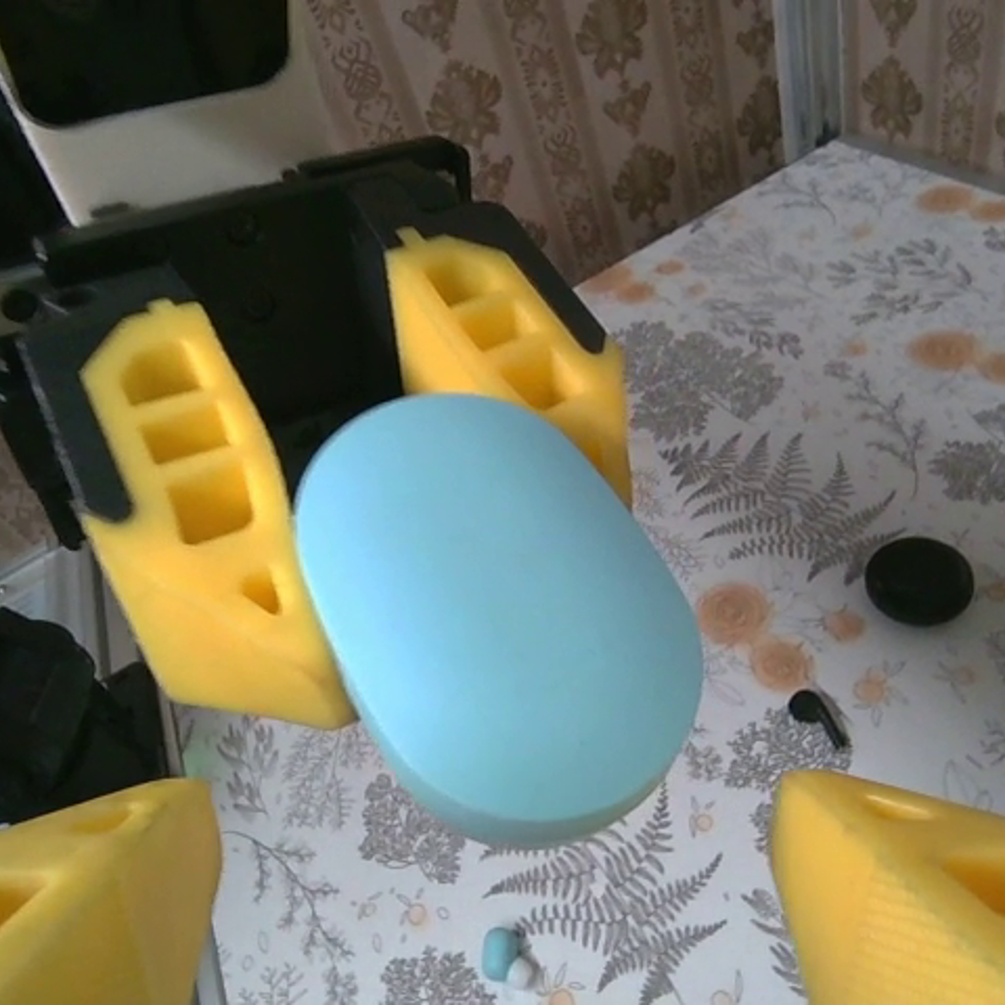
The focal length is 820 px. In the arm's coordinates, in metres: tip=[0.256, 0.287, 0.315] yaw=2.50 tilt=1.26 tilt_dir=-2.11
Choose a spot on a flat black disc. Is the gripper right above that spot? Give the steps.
Flat black disc: at (918, 576)
Going straight down, the gripper lands at: (495, 813)
Gap right in the picture ≈ 0.139 m
Gap up in the picture ≈ 0.220 m
Picture right, in the arm's axes = (cos(yaw), sin(yaw)) = (cos(2.50), sin(2.50)) = (-0.801, 0.598)
Picture up, in the arm's axes = (-sin(yaw), cos(yaw)) = (-0.598, -0.801)
Move = gap right × picture right + gap up × picture up = 0.139 × (-0.801, 0.598) + 0.220 × (-0.598, -0.801) = (-0.243, -0.093) m
Target = tip + move = (0.256, 0.287) + (-0.243, -0.093) = (0.013, 0.194) m
Length of the move = √((-0.243)² + (-0.093)²) = 0.260 m
Lined up (within 0.02 m)? 0.260 ≥ 0.02, so no
